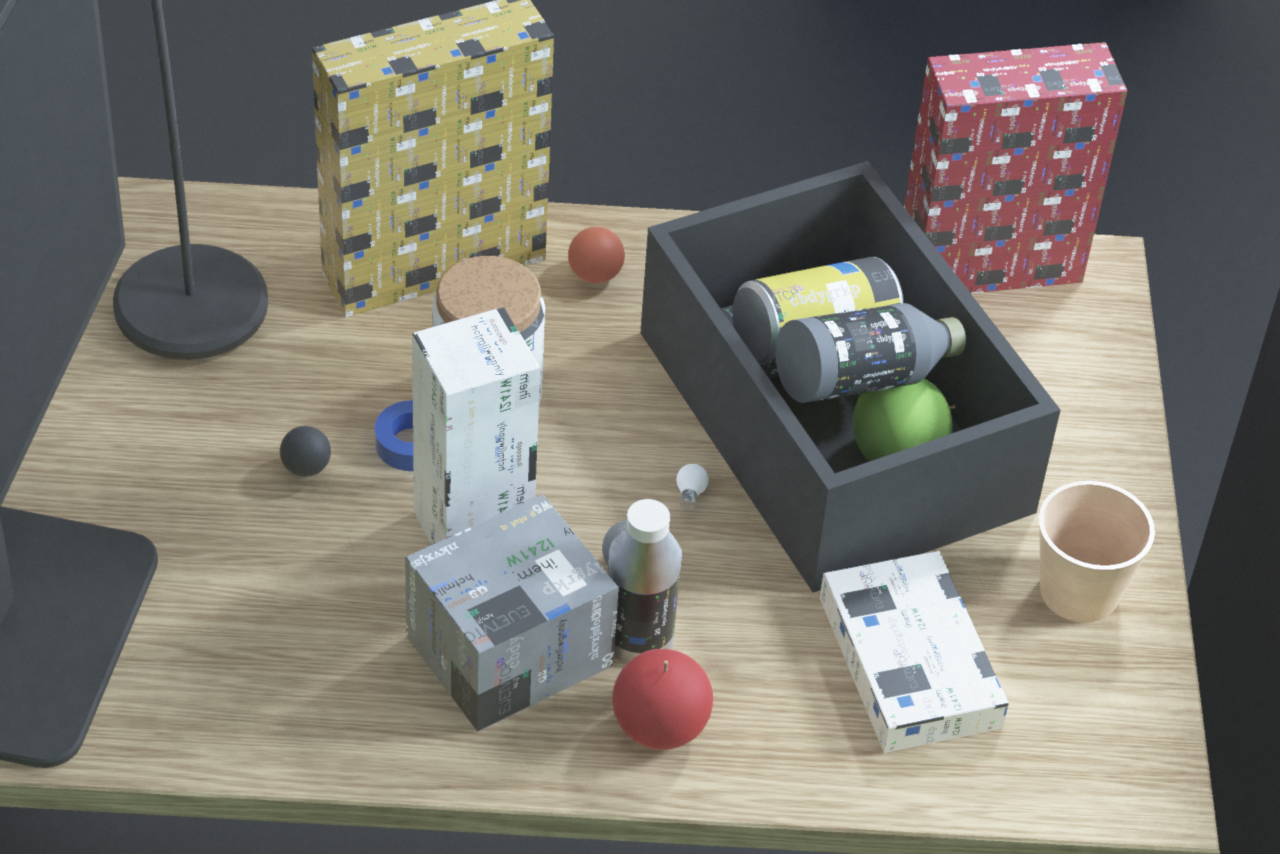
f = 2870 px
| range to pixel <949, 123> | 226cm |
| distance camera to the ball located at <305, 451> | 221cm |
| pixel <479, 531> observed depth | 208cm |
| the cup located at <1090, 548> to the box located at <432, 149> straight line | 60cm |
